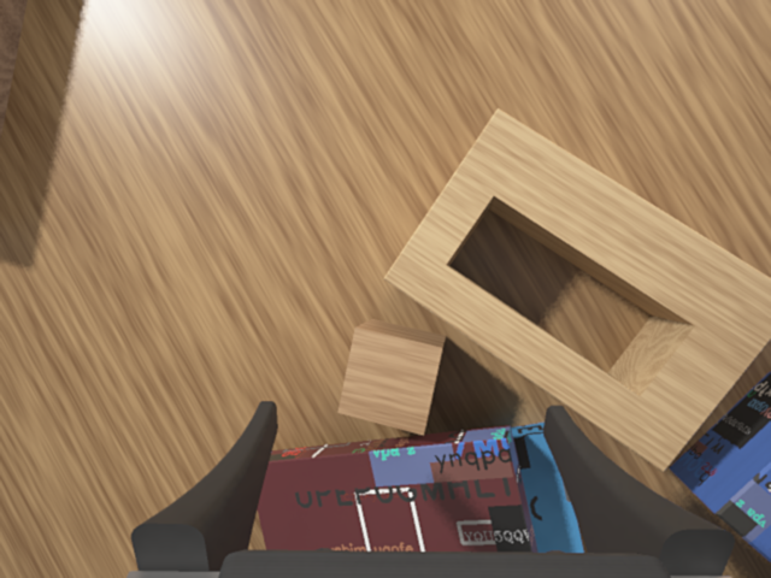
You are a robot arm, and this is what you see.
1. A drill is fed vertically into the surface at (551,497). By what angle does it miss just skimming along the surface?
~90 degrees
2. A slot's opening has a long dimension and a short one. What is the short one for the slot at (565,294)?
~2.7 cm
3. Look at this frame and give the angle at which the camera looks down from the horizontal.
~80 degrees
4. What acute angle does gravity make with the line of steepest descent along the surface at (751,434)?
~0 degrees
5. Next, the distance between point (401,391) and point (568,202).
~8.1 cm
